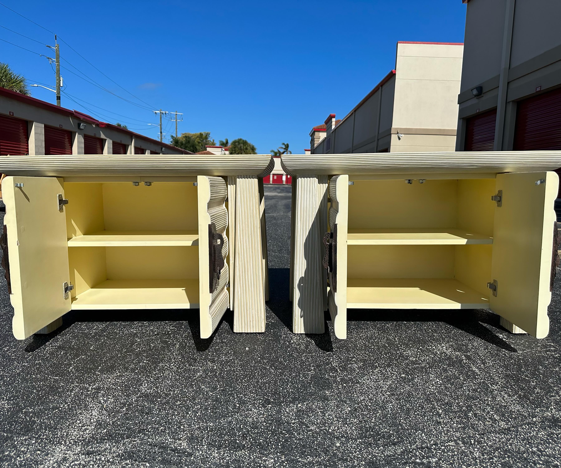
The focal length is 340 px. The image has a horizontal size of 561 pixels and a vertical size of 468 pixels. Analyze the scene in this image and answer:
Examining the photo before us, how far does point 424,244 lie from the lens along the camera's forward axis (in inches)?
89.1

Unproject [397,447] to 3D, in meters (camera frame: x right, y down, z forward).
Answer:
(0.48, 0.88, 1.38)

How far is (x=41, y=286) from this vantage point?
207cm

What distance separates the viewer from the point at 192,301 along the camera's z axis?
95.2 inches

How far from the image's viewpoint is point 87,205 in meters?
2.76

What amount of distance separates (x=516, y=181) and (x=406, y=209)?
3.12 ft

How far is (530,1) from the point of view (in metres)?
6.75

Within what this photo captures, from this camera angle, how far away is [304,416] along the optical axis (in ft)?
5.15

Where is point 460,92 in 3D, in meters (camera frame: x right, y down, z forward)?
(5.54, -4.35, 10.36)

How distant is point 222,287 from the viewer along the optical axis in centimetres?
240

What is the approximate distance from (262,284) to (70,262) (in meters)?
1.44

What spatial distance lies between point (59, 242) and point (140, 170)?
76 centimetres

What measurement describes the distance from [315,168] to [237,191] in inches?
22.8

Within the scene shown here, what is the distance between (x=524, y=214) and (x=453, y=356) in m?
1.00

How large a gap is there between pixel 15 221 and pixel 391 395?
2242mm

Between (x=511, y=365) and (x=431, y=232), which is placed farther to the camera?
(x=431, y=232)

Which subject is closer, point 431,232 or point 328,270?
point 328,270

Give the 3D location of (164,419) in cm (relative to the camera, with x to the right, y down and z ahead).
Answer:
(-53, 85, 155)

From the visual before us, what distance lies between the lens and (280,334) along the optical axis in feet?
8.11

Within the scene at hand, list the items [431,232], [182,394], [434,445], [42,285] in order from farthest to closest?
[431,232] > [42,285] > [182,394] > [434,445]

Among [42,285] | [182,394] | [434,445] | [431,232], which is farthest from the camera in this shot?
[431,232]

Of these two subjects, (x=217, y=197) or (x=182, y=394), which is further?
(x=217, y=197)

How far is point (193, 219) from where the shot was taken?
304 cm
